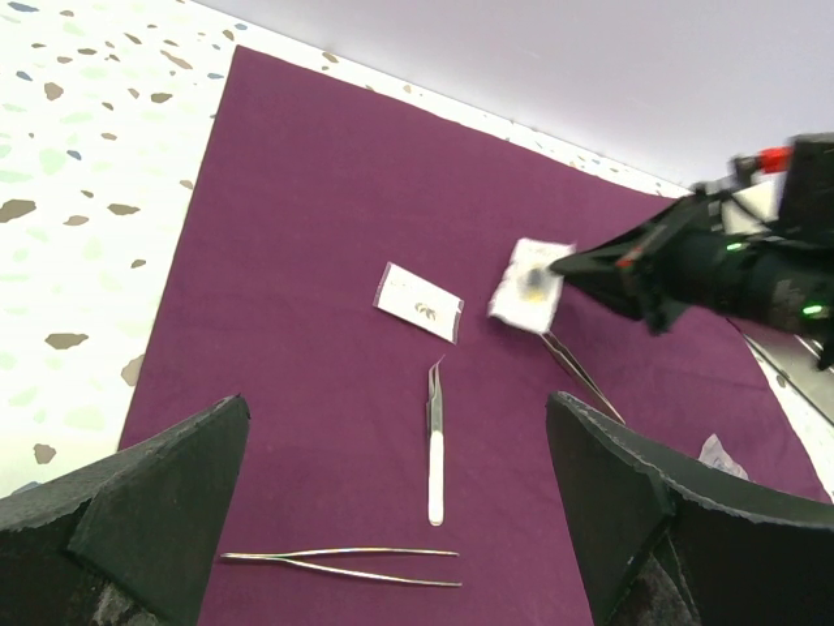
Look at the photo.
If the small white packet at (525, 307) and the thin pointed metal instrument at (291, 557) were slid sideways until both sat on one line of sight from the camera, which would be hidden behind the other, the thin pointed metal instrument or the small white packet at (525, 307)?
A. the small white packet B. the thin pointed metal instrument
A.
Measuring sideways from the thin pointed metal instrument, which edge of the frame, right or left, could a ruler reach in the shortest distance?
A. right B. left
B.
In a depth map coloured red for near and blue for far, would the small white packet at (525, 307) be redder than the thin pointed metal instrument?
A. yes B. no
B.
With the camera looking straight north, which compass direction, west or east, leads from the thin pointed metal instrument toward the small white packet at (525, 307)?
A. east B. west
A.
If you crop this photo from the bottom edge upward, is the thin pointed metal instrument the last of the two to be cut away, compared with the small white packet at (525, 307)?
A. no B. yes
A.
